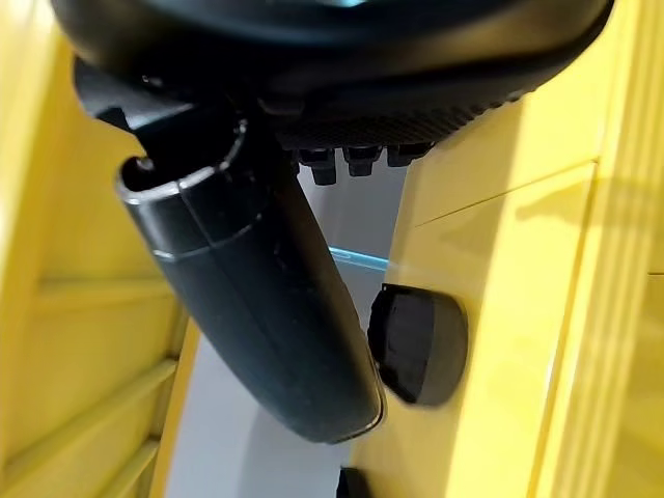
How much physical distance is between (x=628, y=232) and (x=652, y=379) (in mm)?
96

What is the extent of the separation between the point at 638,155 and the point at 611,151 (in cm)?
1.9

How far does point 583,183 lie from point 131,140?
0.315 metres

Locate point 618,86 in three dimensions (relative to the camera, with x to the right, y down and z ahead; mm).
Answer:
(196, -117, 212)

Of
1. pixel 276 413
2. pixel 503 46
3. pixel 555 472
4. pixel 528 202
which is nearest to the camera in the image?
pixel 503 46

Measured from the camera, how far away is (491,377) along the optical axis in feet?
0.875

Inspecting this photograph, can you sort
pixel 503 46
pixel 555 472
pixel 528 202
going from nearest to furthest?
pixel 503 46 < pixel 555 472 < pixel 528 202

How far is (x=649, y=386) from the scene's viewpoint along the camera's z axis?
0.199 m

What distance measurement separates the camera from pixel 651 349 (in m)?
0.200

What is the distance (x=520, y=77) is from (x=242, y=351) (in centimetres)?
6.8

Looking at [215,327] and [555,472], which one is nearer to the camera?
[215,327]

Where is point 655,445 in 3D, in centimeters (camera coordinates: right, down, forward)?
(21.3, 12.3, 20.0)

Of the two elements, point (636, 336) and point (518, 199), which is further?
point (518, 199)

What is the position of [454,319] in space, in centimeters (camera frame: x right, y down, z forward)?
(13.1, 6.4, 33.2)

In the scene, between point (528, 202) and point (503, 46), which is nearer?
point (503, 46)

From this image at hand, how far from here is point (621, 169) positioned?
0.207 m

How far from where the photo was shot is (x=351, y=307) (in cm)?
7.0

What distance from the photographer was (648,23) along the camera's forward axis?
0.214 meters

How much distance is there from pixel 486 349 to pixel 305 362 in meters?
0.269

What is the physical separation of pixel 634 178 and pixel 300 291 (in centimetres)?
26.1

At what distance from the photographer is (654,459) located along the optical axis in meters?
0.200

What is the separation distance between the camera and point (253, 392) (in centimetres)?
6.8

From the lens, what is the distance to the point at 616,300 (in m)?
0.198
